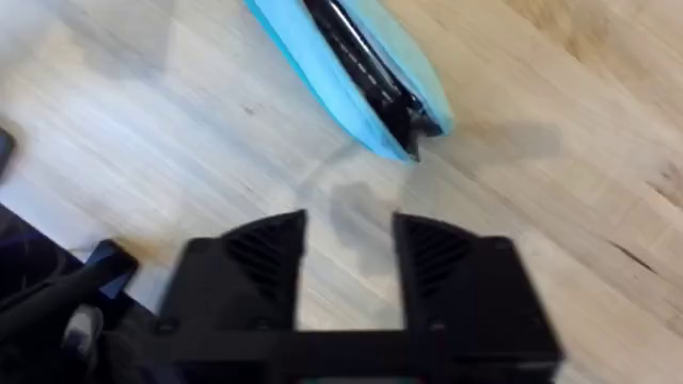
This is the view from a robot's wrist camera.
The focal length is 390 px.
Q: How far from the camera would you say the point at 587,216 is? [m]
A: 0.362
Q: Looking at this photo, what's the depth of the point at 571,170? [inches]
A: 14.0
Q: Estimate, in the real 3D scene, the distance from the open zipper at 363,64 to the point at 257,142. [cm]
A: 12.6
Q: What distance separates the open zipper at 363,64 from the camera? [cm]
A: 32.7
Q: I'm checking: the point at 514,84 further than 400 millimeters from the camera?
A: no
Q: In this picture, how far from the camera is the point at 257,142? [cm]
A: 37.6
